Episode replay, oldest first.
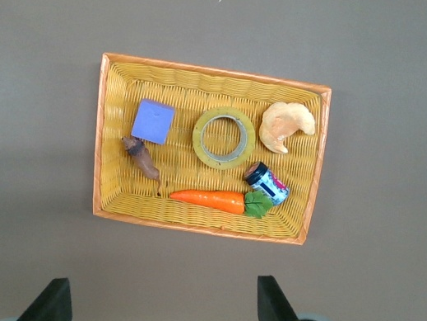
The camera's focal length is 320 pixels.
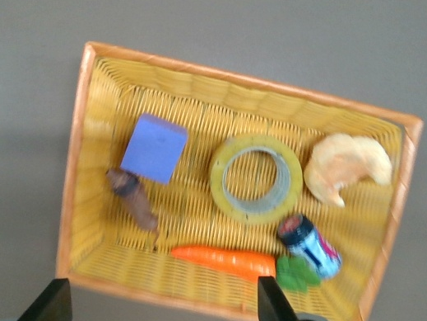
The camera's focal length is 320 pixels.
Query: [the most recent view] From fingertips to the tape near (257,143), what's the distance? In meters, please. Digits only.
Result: 0.253
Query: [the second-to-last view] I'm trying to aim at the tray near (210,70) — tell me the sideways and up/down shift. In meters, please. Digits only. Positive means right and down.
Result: +0.054, -0.173
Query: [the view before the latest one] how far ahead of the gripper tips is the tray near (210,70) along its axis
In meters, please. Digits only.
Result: 0.383
